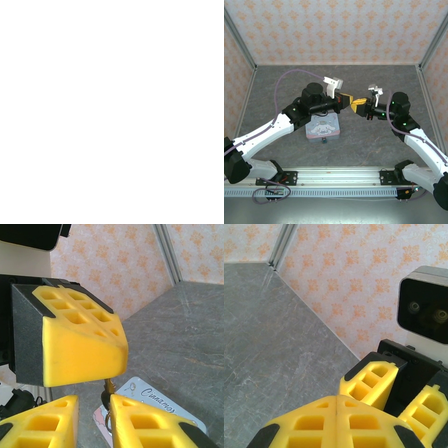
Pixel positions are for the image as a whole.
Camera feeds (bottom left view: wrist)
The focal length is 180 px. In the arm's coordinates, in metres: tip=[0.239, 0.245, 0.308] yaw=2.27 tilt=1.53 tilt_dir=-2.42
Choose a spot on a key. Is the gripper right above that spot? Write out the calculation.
Key: at (107, 387)
Going straight down, the gripper lands at: (94, 403)
Gap right in the picture ≈ 0.009 m
Gap up in the picture ≈ 0.006 m
Picture right, in the arm's axes = (cos(yaw), sin(yaw)) = (cos(2.27), sin(2.27)) = (-0.644, 0.765)
Picture up, in the arm's axes = (-sin(yaw), cos(yaw)) = (-0.765, -0.644)
Move = gap right × picture right + gap up × picture up = 0.009 × (-0.644, 0.765) + 0.006 × (-0.765, -0.644) = (-0.010, 0.003) m
New position = tip + move = (0.239, 0.245) + (-0.010, 0.003) = (0.229, 0.248) m
Distance to move = √((-0.010)² + 0.003²) = 0.010 m
Lined up (within 0.02 m)? 0.010 < 0.02, so yes
